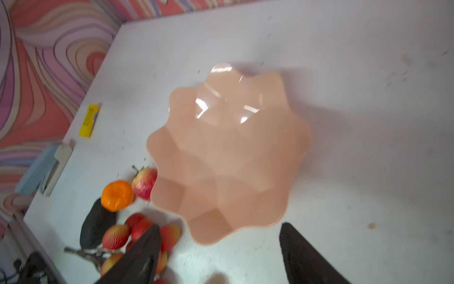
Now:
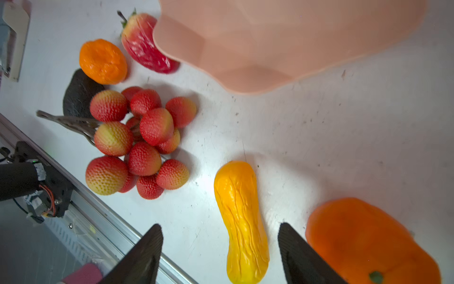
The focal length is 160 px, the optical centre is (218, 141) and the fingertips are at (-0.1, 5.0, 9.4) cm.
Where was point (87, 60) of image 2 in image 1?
[106, 198]
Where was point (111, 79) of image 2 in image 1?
[121, 207]
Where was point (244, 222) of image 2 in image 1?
out of view
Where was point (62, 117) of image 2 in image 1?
[81, 251]
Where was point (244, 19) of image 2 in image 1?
[211, 171]
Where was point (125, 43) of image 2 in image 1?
[134, 185]
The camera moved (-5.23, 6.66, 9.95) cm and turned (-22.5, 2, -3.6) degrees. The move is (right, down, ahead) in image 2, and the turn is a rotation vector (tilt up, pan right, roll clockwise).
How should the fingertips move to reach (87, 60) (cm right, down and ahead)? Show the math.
Match in image 1: (106, 198)
Lens distortion: small, but non-square pixels can throw off triangulation
Depth ≈ 21.3 cm
Right of the camera ≈ -17.5 cm
Down from the camera ≈ -10.1 cm
From the fingertips = (right, down, depth) - fingertips = (-17.5, -10.1, 21.3) - (-0.1, 5.0, 9.4) = (-17.4, -15.1, 11.9) cm
Between the fingers? no
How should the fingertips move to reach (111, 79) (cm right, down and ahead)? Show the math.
Match in image 1: (121, 207)
Lens distortion: small, but non-square pixels can throw off triangulation
Depth ≈ 23.1 cm
Right of the camera ≈ -15.4 cm
Down from the camera ≈ -8.5 cm
From the fingertips = (right, down, depth) - fingertips = (-15.4, -8.5, 23.1) - (-0.1, 5.0, 9.4) = (-15.3, -13.5, 13.7) cm
Between the fingers? no
